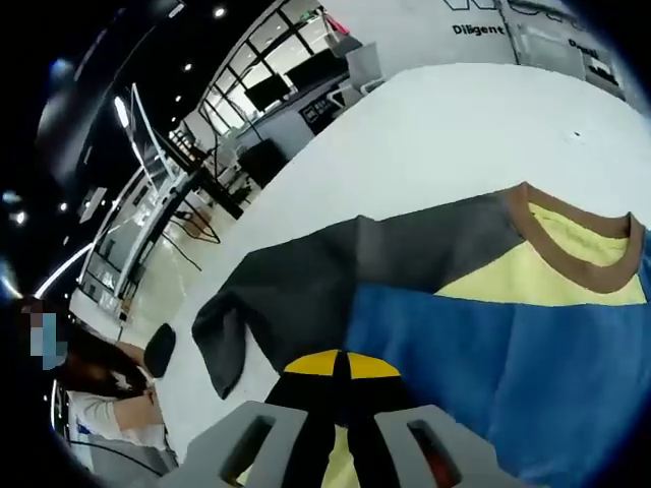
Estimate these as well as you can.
Work out whether the spot at pixel (x=366, y=134) or the spot at pixel (x=362, y=210) is the more distant one.
=> spot at pixel (x=366, y=134)
Estimate the true distance between the spot at pixel (x=366, y=332) and the spot at pixel (x=366, y=134). [inches] A rough figure will do.
=> 12
From where the camera stands, is the spot at pixel (x=490, y=234) or the spot at pixel (x=317, y=169) closer?
=> spot at pixel (x=490, y=234)
Which of these two is further from the camera: the spot at pixel (x=398, y=185), the spot at pixel (x=366, y=332)?
=> spot at pixel (x=398, y=185)
Are the camera and the spot at pixel (x=182, y=351) separated by more than 6 inches? Write 1 for yes and 0 for no.
=> 1
